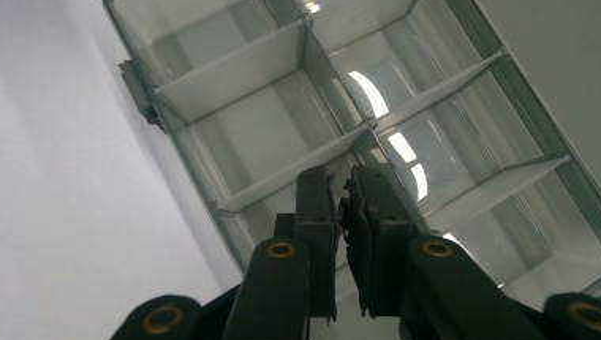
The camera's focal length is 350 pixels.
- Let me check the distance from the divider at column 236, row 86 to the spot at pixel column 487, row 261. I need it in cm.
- 14.6 cm
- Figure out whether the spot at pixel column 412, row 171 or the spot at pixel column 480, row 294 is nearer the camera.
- the spot at pixel column 480, row 294
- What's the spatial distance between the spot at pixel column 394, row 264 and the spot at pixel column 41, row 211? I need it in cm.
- 16.5 cm
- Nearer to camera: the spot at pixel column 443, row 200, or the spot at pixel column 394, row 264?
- the spot at pixel column 394, row 264
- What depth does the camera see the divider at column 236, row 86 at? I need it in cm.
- 15.6 cm
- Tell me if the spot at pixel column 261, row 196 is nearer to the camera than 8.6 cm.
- no
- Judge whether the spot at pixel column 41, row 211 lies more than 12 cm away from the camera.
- yes
